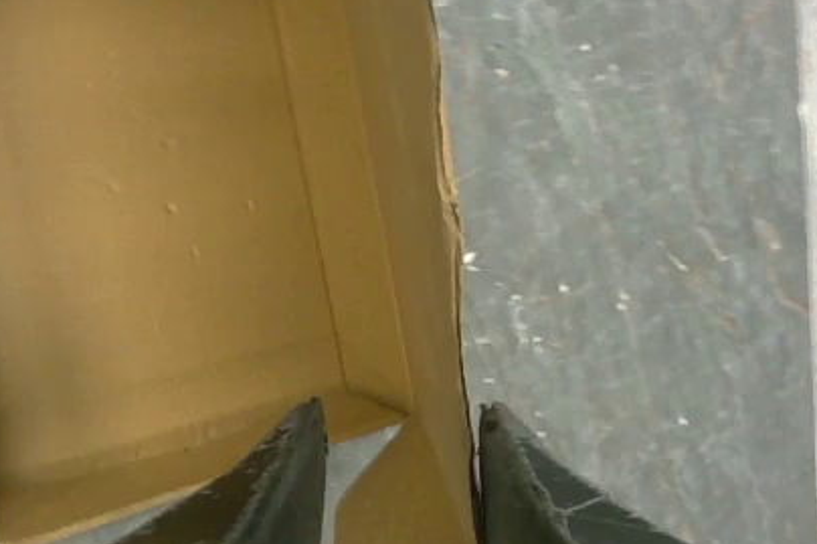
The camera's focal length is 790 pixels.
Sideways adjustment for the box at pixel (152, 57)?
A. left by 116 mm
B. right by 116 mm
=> A. left by 116 mm
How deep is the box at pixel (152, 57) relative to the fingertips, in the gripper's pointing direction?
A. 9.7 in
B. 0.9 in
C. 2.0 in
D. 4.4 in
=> A. 9.7 in
